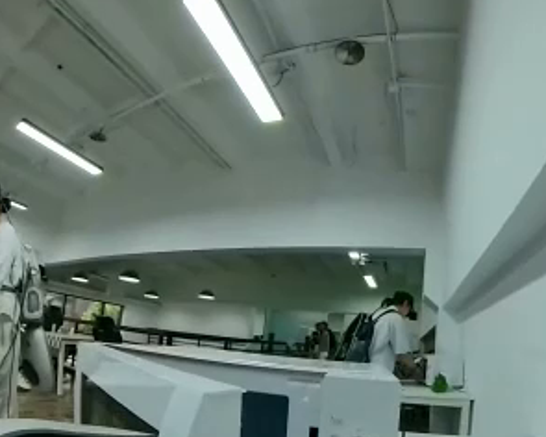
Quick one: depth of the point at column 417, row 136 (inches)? 100.7 in
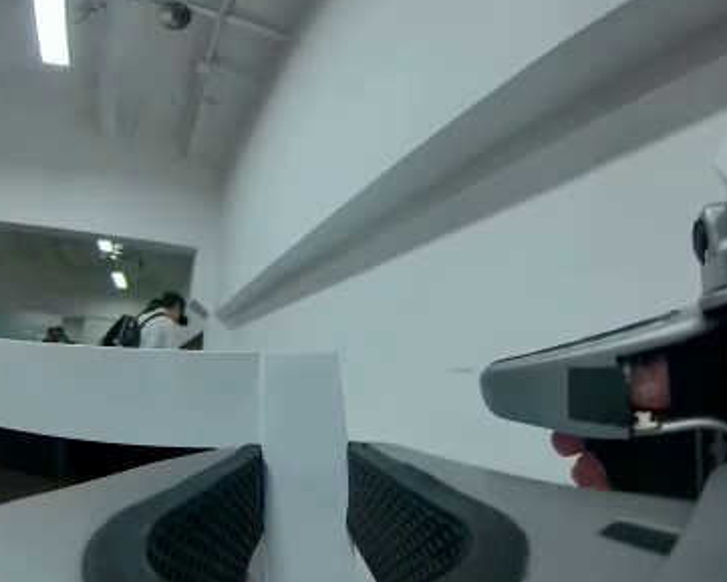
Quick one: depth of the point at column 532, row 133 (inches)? 24.1 in
